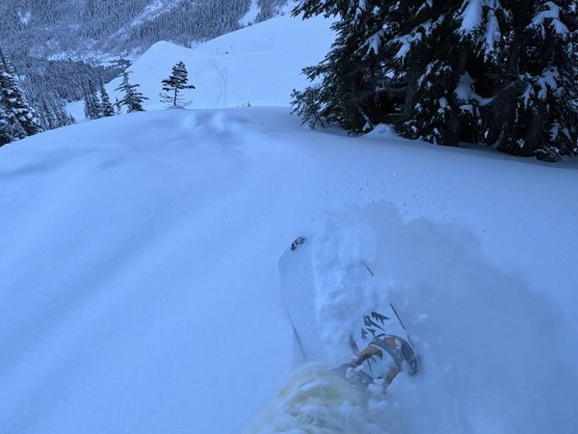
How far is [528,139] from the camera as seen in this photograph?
7.22 m

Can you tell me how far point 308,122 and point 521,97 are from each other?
4796mm

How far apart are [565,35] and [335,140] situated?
4.32 metres

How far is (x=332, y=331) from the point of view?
8.99 feet

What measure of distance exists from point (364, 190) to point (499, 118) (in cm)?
492

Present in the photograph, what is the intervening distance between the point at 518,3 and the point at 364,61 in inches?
123

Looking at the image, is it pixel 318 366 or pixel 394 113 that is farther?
pixel 394 113

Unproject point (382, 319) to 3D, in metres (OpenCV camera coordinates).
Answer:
(0.76, 0.83, 2.64)

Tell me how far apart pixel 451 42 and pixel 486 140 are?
3177 mm

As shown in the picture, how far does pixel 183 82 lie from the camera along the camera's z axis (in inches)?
1133

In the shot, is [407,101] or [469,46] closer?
[469,46]

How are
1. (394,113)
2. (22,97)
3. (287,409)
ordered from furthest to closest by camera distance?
(22,97) > (394,113) > (287,409)

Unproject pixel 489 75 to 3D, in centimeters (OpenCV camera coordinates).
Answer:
(410, -288, 668)

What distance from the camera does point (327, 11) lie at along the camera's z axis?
26.3 feet

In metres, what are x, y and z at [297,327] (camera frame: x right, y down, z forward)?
(0.07, 0.91, 2.68)

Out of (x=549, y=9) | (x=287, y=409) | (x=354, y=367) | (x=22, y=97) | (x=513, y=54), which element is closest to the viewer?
(x=287, y=409)

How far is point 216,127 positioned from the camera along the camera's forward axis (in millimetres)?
7561

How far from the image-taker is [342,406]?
2.08 m

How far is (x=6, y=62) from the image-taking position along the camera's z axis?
102 feet

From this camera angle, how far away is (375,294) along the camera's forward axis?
289 cm

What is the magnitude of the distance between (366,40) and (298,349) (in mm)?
7168

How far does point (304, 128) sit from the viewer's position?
838cm

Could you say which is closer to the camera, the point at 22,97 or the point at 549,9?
the point at 549,9
